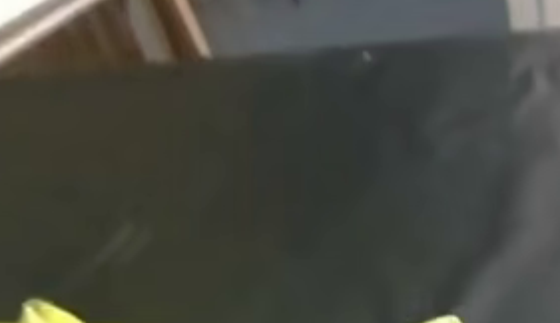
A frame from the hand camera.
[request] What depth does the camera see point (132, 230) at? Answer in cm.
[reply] 46.2
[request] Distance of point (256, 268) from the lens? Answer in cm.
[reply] 37.6
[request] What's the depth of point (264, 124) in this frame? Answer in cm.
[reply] 53.7
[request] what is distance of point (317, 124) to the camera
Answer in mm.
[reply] 506
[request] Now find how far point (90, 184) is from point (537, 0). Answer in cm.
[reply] 83.7
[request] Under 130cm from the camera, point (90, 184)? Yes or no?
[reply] Yes
